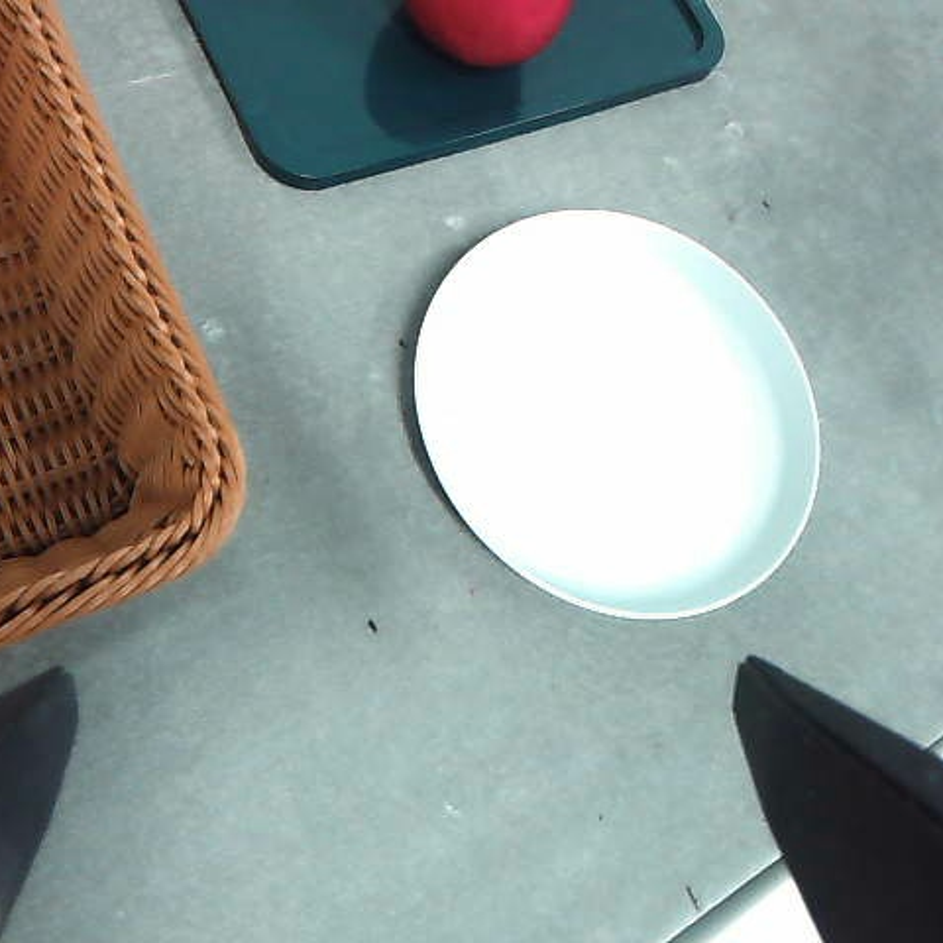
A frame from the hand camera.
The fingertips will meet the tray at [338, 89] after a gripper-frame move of 34mm left, 92mm up and 346mm forward.
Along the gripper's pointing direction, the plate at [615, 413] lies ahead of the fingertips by 274mm.
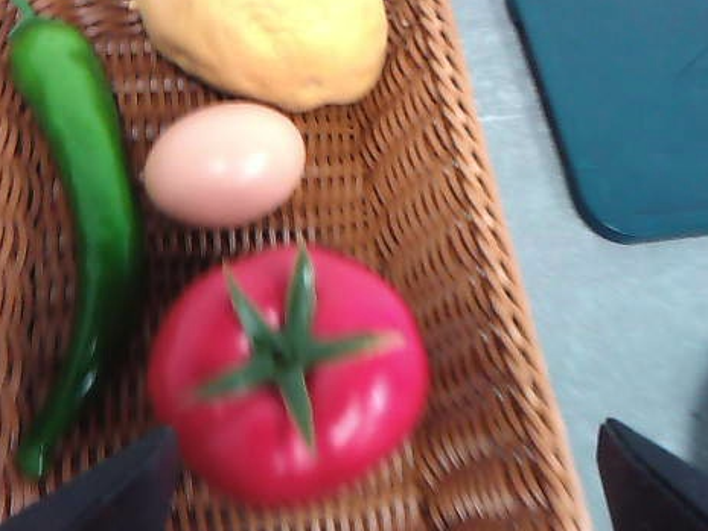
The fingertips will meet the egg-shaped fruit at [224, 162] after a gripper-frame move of 61mm left, 22mm up and 142mm forward.
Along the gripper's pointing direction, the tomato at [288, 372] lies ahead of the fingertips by 66mm.
